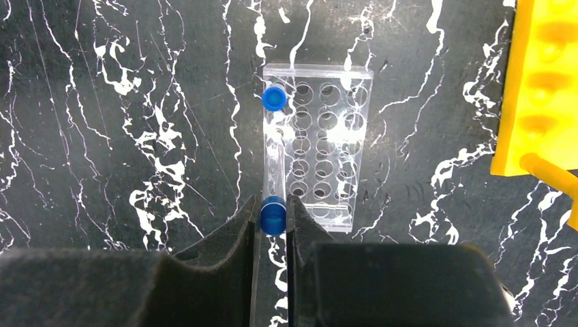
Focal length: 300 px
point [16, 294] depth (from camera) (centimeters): 3.1
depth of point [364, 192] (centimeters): 27.5
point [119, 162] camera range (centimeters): 27.2
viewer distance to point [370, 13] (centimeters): 21.3
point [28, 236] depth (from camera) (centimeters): 31.4
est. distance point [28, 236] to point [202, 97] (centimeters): 25.7
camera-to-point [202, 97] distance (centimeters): 24.4
